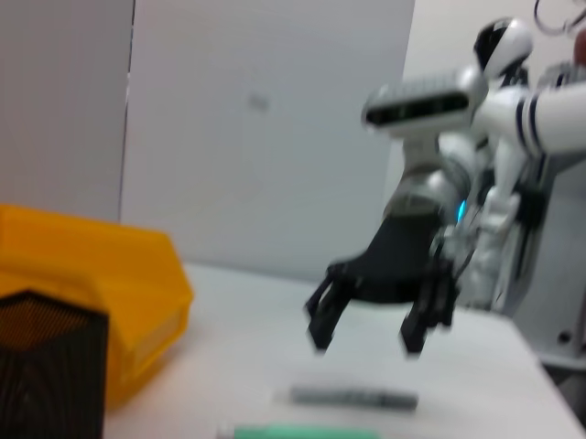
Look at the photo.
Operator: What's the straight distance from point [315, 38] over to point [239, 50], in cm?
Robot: 11.1 cm
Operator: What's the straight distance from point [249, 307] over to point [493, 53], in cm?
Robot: 173.7 cm
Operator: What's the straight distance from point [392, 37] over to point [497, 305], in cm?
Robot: 148.9 cm
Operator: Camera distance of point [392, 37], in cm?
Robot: 79.4 cm
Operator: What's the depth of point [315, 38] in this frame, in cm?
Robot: 80.4 cm
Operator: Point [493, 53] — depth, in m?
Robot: 2.071 m
